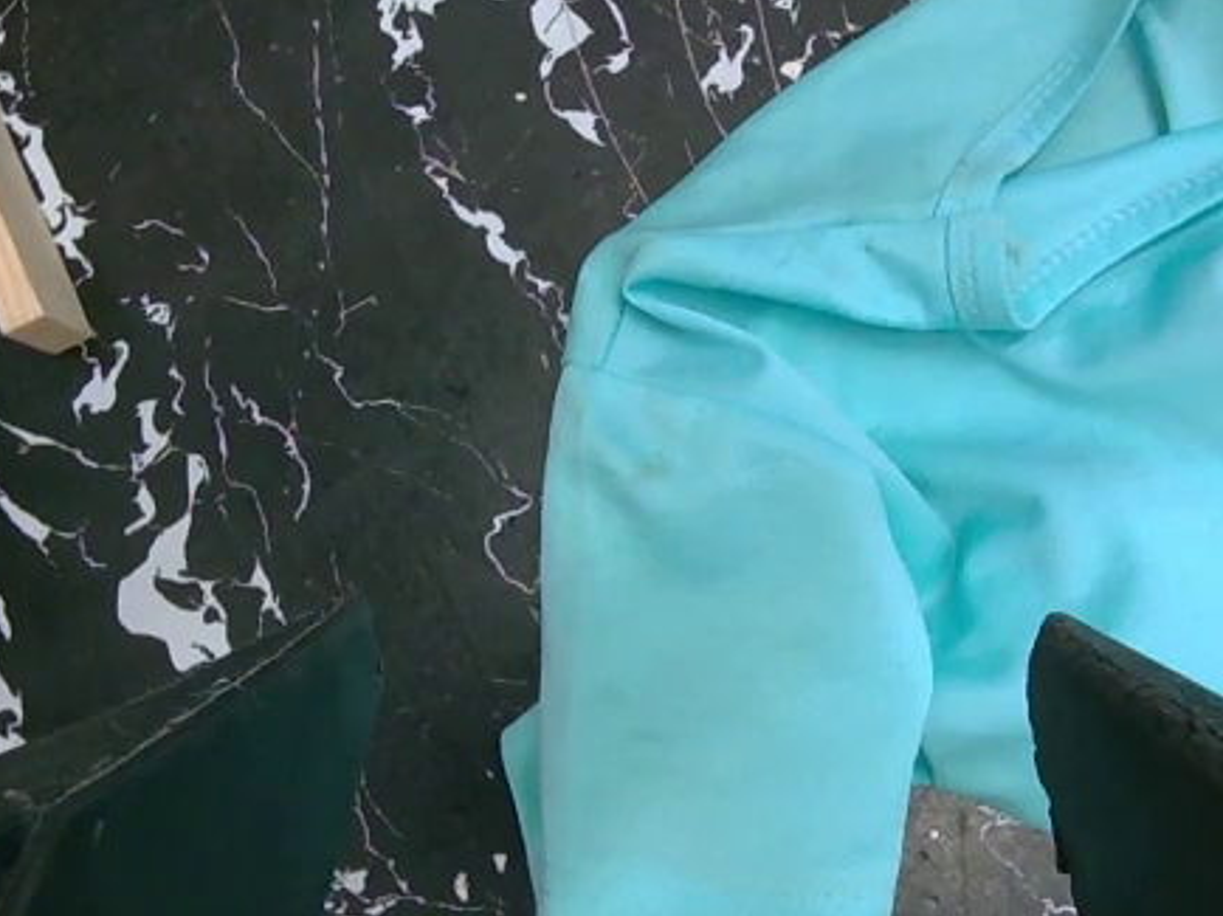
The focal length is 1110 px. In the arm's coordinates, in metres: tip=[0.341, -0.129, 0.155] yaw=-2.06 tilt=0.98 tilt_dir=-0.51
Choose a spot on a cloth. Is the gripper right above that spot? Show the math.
Cloth: pixel (1165, 308)
Going straight down, the gripper lands at: (692, 630)
Gap right in the image ≈ 0.120 m
Gap up in the image ≈ 0.081 m
Image right, in the arm's axes = (cos(yaw), sin(yaw)) = (cos(-2.06), sin(-2.06)) = (-0.470, -0.883)
Image up, in the arm's axes = (-sin(yaw), cos(yaw)) = (0.883, -0.470)
Move = gap right · image right + gap up · image up = 0.120 · (-0.470, -0.883) + 0.081 · (0.883, -0.470) = (0.015, -0.144) m
Goal = tip + move = (0.341, -0.129) + (0.015, -0.144) = (0.356, -0.273) m
Distance to move = √(0.015² + (-0.144)²) = 0.145 m
Lined up (within 0.02 m)? 0.145 ≥ 0.02, so no
